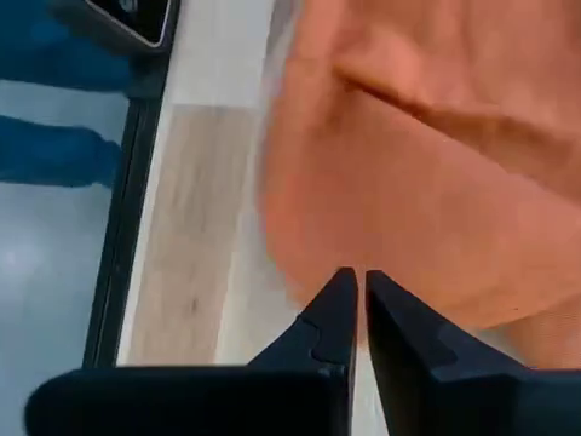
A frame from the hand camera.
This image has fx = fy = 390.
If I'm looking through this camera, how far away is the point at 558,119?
Around 0.142 m.

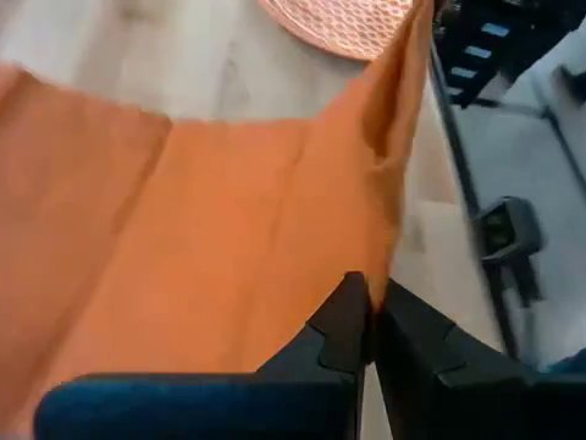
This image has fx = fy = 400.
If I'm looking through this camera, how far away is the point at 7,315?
Around 0.228 m.

